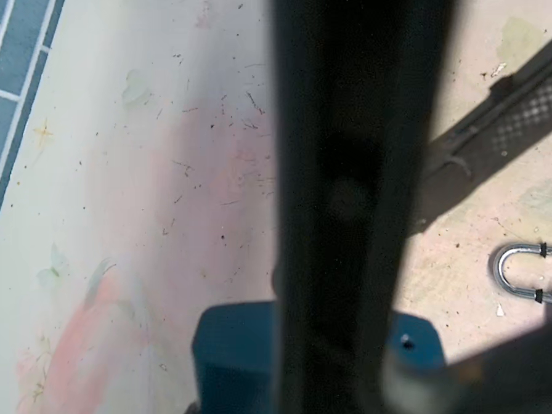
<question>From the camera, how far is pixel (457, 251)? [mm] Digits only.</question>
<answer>273</answer>
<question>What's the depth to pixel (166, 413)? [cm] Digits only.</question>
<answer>37.2</answer>
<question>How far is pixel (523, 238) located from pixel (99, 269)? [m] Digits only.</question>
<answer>0.374</answer>
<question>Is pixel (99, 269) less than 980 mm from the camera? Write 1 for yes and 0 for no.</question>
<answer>1</answer>
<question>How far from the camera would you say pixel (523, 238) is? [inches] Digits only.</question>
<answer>10.0</answer>
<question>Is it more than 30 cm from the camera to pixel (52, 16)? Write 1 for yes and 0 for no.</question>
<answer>1</answer>
